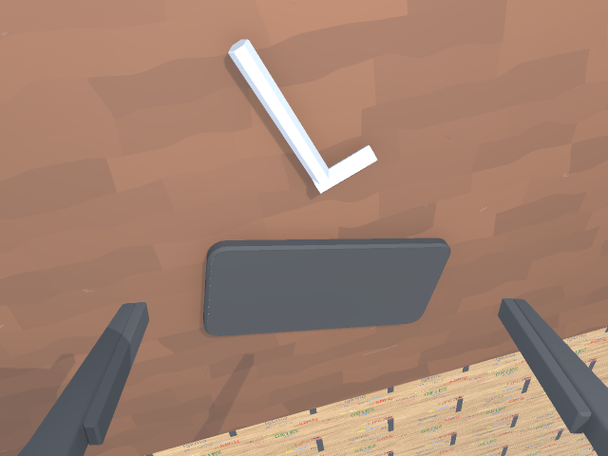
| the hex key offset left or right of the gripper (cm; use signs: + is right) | -0.6 |
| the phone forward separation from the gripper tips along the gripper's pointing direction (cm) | 13.4 |
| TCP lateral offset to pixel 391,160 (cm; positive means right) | 4.5 |
